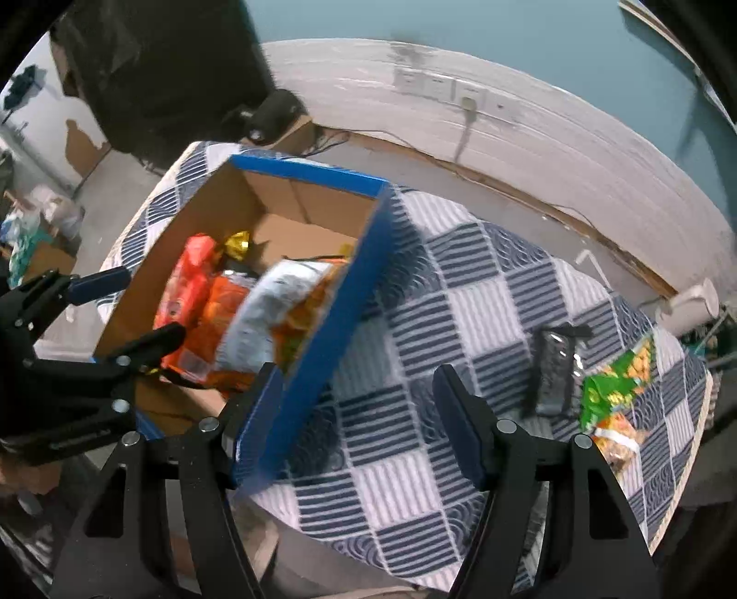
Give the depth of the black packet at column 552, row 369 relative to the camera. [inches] 9.5 inches
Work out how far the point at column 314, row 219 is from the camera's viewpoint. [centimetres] 35.8 centimetres
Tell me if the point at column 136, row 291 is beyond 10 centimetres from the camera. yes
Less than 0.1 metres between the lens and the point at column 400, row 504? no
